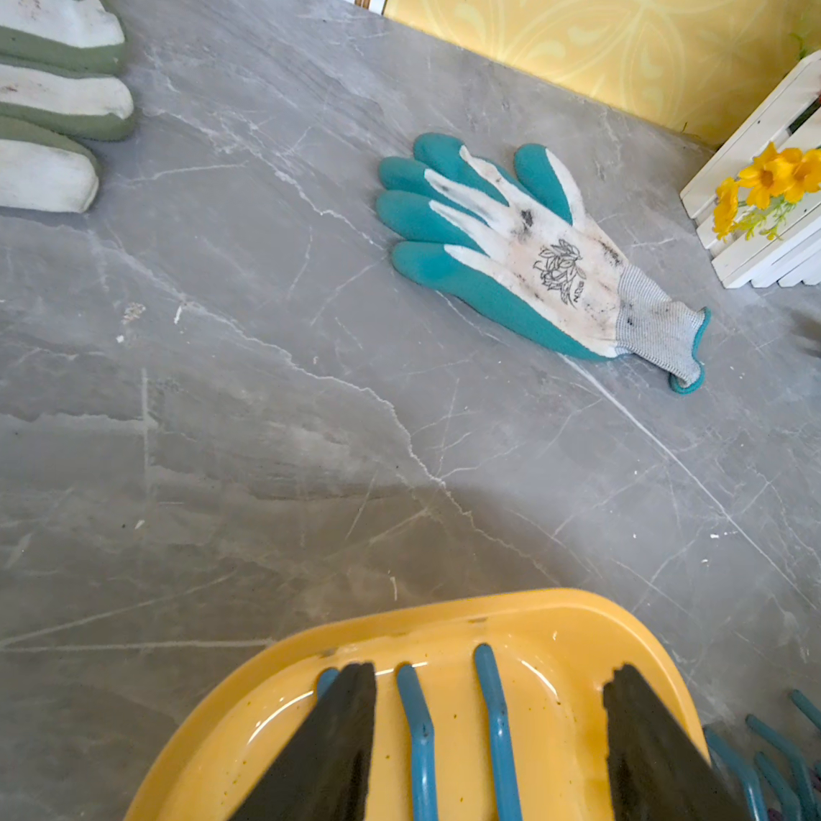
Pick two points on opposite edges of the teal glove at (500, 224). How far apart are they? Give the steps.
Real span ≈ 22.5 cm
Opposite edges: (381, 165), (704, 327)
Span in the image = √((704 - 381)² + (327 - 165)²) = 361 px
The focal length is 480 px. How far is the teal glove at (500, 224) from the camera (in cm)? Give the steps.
Depth = focal length × real span / span in the image = 480 × 22.5 / 361 = 29.9 cm
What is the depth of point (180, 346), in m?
0.207
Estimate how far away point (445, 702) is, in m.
0.194
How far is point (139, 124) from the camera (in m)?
0.238
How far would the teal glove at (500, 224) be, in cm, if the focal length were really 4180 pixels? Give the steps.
Depth = focal length × real span / span in the image = 4180 × 22.5 / 361 = 260.5 cm
